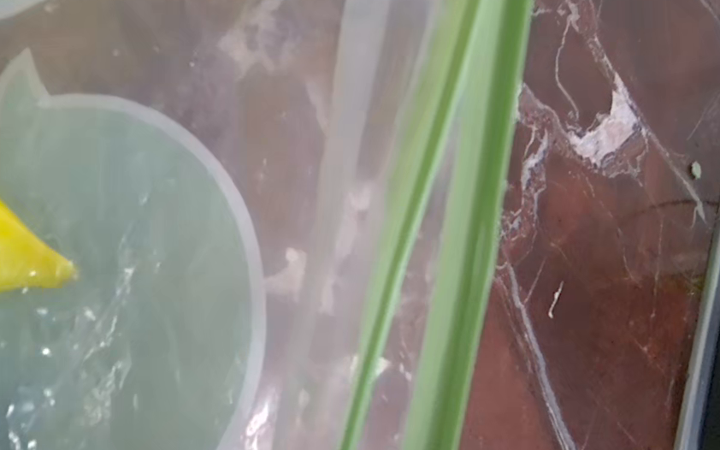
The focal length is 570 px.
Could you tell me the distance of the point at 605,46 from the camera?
0.328 m

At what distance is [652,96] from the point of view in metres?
0.343

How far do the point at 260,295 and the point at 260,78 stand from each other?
0.070m

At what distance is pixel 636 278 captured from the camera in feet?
0.967

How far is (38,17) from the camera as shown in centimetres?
15.1

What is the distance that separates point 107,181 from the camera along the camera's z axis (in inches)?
6.08

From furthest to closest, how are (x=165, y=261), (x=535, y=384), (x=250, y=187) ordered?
1. (x=535, y=384)
2. (x=250, y=187)
3. (x=165, y=261)

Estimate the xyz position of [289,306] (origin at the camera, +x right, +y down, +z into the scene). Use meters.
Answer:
(-0.024, 0.024, 0.182)

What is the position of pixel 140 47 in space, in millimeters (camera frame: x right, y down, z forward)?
(-69, -52, 168)

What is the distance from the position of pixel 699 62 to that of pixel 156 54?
0.340 meters

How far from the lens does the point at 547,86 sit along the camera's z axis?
0.949 feet

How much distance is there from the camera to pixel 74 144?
5.94 inches

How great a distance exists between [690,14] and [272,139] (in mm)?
318

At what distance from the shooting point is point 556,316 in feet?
0.839

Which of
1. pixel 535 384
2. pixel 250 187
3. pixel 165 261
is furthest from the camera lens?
pixel 535 384

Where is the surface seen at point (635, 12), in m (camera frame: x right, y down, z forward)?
(0.150, -0.113, 0.354)

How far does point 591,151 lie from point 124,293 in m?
0.232

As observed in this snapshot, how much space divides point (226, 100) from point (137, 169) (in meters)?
0.039

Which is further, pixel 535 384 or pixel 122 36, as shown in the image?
pixel 535 384

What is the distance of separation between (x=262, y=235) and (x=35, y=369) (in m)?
0.076

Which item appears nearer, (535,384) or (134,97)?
(134,97)

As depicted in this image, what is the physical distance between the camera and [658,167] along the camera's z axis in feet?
1.079
